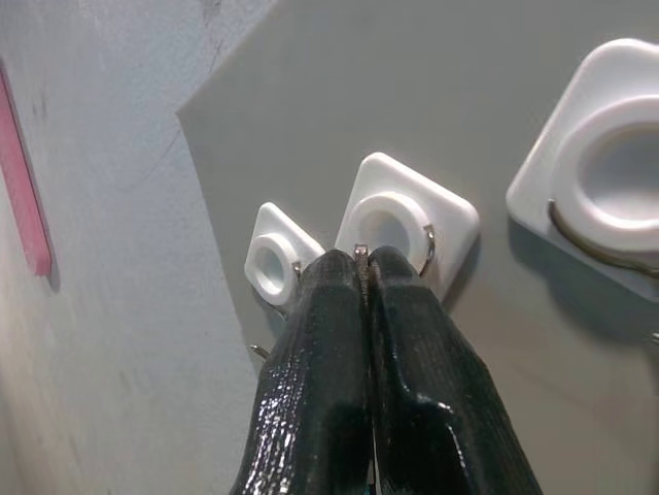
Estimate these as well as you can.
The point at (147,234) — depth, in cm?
Looks like 27.1 cm.
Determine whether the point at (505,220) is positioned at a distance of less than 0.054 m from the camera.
nope
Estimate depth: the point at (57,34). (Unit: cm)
Depth: 32.5 cm.
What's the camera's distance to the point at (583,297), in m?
Looks like 0.089 m.
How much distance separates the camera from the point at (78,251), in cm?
39.0 cm, roughly.
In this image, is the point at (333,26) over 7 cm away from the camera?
yep
